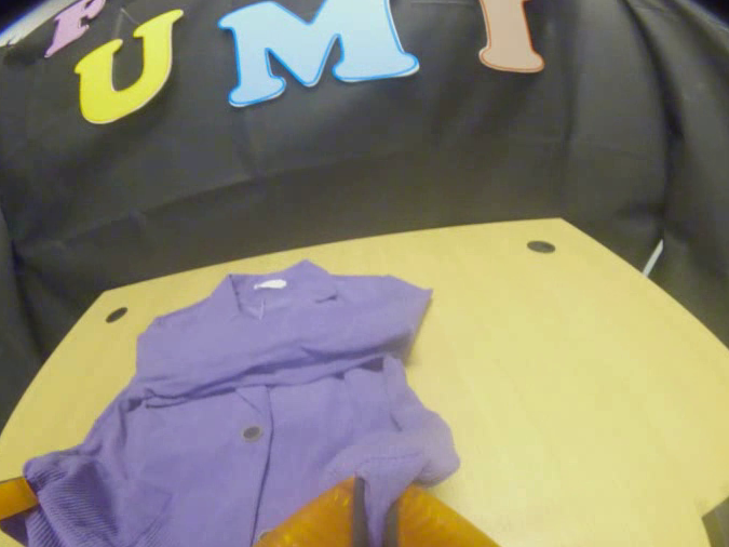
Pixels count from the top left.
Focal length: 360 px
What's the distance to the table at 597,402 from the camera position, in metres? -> 0.262 metres
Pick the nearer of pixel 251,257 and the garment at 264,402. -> the garment at 264,402
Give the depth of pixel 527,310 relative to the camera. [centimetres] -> 40.9 centimetres
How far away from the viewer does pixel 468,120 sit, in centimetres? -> 57.4 centimetres
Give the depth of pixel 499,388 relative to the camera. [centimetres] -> 30.6 centimetres
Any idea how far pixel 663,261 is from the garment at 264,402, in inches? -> 32.5 inches
